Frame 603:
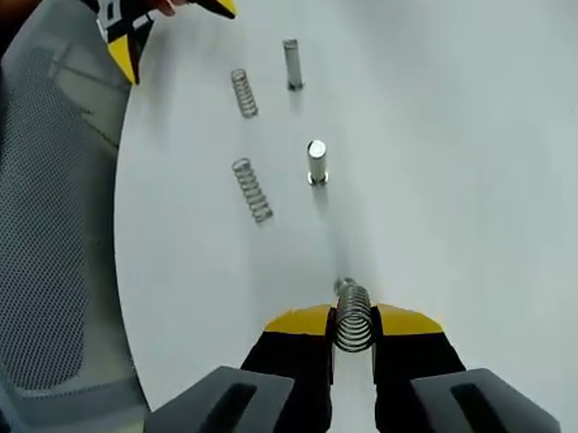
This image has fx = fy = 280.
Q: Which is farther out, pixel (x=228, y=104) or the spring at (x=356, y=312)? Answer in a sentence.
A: The farther one is pixel (x=228, y=104).
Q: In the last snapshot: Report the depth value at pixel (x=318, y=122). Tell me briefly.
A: 0.228 m, roughly.
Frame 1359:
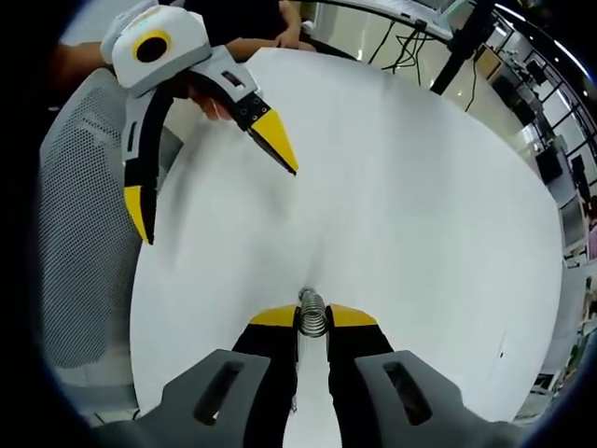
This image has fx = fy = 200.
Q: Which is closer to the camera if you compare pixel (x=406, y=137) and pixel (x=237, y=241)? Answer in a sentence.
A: I'd say pixel (x=237, y=241).
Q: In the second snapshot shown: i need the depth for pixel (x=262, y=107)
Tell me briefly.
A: Approximately 0.123 m.
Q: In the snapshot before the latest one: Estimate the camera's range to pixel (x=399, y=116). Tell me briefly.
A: 0.220 m, roughly.
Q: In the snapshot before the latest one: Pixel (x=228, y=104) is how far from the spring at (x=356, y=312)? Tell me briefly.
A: Roughly 0.216 m in a straight line.
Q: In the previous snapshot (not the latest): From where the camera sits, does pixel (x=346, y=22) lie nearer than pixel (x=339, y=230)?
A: No.
